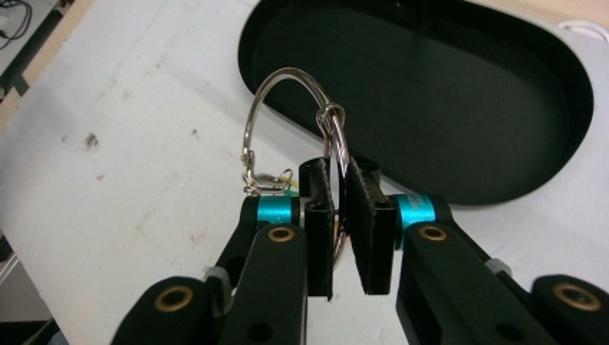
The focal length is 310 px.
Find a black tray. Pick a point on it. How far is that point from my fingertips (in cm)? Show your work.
Where the fingertips would meet: at (328, 190), depth ≈ 11.2 cm
Black tray: at (460, 86), depth ≈ 26.2 cm
Ahead = object depth − fingertip depth = 26.2 − 11.2 = 15.0 cm
Right of the fingertips ≈ 12.3 cm
Down from the fingertips ≈ -7.8 cm
Total distance = √(ahead² + right² + down²) = √(15.0² + 12.3² + (-7.8)²) = 20.9 cm
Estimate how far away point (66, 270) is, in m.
0.36
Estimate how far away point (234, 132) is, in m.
0.33
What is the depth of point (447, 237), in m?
0.07
